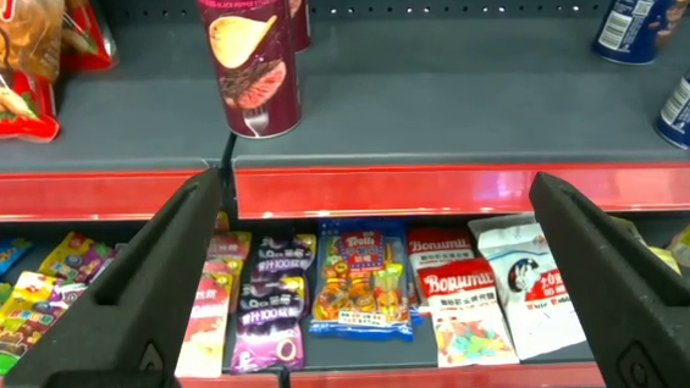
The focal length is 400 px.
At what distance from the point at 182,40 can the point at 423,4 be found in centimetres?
31.0

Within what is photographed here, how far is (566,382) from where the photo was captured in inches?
24.65

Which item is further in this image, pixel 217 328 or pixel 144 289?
pixel 217 328

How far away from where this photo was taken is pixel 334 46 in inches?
18.63

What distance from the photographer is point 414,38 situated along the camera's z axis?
1.607 ft

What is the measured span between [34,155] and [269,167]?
0.19 m

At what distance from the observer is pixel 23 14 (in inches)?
14.13

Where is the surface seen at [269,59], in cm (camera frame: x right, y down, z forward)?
(-5.4, -9.7, 29.1)

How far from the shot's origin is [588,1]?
524 mm

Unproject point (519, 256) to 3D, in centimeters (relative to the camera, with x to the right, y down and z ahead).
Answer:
(30.7, 11.0, 69.0)

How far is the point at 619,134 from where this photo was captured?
332mm

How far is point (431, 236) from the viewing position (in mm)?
748

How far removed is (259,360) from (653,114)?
582 mm

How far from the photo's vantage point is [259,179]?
304 millimetres

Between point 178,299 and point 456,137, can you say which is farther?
point 456,137

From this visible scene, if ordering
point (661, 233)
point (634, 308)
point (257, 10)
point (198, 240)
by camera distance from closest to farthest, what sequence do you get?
1. point (634, 308)
2. point (198, 240)
3. point (257, 10)
4. point (661, 233)

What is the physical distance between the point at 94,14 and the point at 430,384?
663mm

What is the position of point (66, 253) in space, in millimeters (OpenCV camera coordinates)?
(-537, 115, 772)

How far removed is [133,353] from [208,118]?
31.1 centimetres

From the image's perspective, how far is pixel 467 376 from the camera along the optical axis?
61.8cm

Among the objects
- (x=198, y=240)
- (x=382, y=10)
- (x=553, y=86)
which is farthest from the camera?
(x=382, y=10)

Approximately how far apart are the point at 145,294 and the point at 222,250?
2.273 feet

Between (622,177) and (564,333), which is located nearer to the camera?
(622,177)
